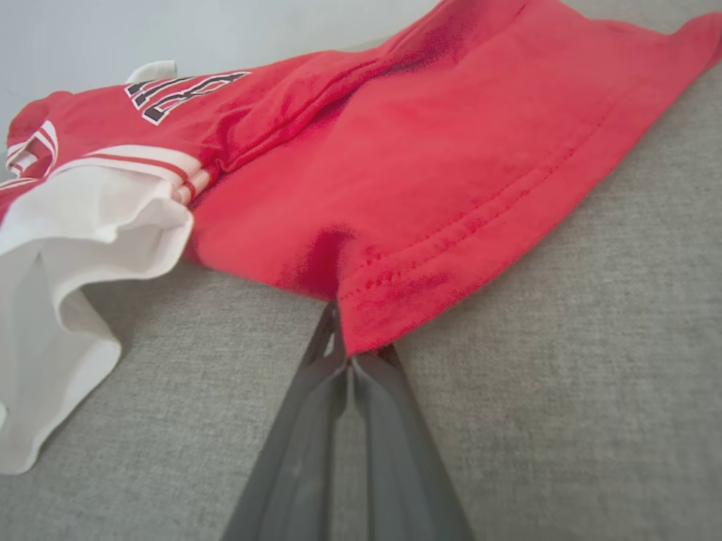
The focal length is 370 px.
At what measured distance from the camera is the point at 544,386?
0.087 m

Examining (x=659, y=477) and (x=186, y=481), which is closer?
(x=659, y=477)

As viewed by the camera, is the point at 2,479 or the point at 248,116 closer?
the point at 2,479

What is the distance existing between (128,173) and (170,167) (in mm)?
17

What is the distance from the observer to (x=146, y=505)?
0.336 feet

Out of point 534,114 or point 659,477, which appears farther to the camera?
point 534,114

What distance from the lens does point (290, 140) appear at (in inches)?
7.25

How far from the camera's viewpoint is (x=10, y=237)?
111 mm

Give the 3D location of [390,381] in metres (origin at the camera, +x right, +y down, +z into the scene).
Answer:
(0.006, 0.023, 0.073)

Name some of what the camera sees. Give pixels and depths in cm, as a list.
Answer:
- garment (408, 173): 12.0 cm

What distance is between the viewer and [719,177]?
107 mm

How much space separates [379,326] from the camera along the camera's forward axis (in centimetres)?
8.9

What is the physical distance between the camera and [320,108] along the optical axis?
185 mm

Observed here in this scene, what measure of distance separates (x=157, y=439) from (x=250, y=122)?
14.7 centimetres

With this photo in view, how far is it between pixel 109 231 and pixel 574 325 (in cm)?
14.3

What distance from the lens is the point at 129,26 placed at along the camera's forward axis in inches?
17.77

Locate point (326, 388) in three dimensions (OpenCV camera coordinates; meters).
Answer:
(-0.007, 0.024, 0.074)

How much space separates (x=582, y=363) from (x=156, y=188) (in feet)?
0.522
